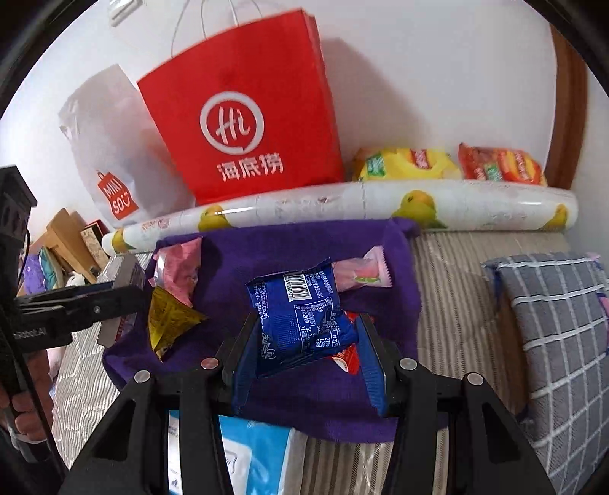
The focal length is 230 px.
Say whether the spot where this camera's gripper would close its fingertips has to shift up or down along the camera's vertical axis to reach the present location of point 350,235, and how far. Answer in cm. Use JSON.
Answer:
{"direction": "up", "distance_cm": 6.2}

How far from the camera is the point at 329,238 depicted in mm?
263

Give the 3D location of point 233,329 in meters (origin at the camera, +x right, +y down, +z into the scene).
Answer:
(-0.080, 0.074, 0.230)

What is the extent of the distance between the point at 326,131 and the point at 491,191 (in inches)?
8.26

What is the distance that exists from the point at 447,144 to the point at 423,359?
1.153 ft

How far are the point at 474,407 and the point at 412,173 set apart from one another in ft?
0.988

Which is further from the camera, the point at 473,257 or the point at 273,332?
the point at 473,257

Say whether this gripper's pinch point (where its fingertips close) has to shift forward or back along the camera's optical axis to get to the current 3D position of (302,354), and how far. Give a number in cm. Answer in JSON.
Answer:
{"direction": "back", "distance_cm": 2.7}

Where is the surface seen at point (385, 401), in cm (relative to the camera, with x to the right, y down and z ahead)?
(2.5, 4.7, 6.4)

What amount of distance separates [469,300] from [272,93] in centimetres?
30.2

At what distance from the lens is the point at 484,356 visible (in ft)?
0.522

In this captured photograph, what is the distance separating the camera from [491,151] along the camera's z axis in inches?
10.51

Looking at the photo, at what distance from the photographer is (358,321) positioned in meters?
0.111

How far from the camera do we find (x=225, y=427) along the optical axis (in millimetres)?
115

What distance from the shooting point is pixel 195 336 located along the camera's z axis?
0.229 m

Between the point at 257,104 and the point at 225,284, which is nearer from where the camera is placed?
the point at 257,104

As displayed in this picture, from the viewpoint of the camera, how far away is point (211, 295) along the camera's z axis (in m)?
0.266

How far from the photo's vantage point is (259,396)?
0.578 ft

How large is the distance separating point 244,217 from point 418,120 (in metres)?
0.312

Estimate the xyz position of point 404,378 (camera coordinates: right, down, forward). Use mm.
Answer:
(33, 42, 70)

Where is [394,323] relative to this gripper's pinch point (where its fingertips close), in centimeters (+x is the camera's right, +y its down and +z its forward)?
(7.0, 1.7, 5.3)

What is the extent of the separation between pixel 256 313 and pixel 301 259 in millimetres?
163

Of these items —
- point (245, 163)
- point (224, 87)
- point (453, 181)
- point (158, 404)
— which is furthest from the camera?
point (245, 163)

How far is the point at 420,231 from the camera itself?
0.821ft

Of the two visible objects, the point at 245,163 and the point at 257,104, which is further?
the point at 245,163

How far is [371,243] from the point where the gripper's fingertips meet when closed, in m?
0.143

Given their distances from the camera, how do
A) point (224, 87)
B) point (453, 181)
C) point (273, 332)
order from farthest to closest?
point (453, 181) → point (224, 87) → point (273, 332)
